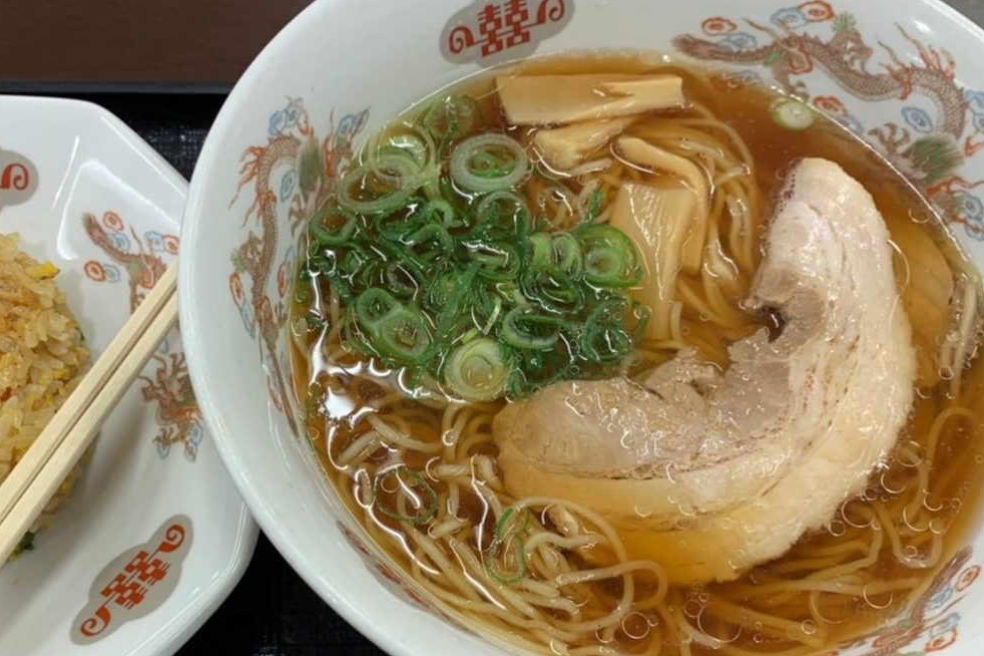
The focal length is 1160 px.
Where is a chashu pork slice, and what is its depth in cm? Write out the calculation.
Location: (750, 414)
Opposite edges: (607, 518), (892, 278)
Span in pixels = sqrt((892 - 607)**2 + (518 - 278)**2) = 373 px
Actual span ~ 8.9 cm
Depth = focal length * actual span / span in pixels = 1160 * 8.9 / 373 = 27.7 cm
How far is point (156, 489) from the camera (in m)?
0.304
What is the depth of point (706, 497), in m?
0.270
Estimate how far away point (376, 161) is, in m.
0.298
